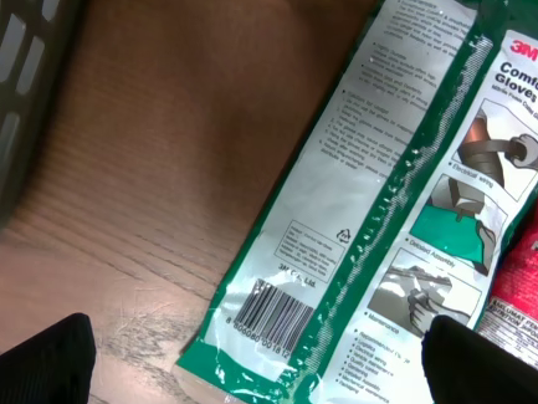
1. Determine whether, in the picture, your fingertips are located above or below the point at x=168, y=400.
above
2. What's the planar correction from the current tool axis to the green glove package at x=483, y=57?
right 12.9 cm, up 4.4 cm
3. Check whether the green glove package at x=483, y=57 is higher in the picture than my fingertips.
yes
